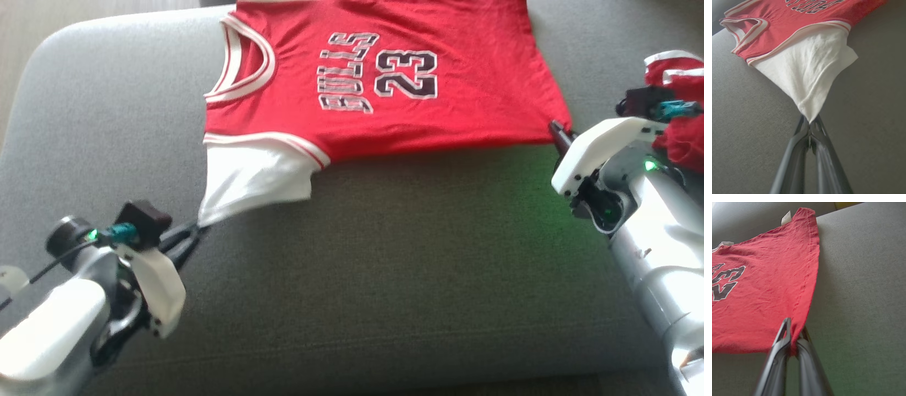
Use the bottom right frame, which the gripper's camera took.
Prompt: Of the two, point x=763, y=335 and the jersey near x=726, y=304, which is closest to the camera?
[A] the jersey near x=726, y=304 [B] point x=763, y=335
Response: [B]

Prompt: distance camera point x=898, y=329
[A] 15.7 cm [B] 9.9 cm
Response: [A]

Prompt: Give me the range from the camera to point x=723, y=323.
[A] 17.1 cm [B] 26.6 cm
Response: [A]

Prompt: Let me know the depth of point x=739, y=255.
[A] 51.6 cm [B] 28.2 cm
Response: [B]

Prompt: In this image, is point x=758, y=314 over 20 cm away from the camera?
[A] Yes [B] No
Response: [B]

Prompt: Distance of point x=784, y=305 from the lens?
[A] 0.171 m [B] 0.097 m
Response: [A]

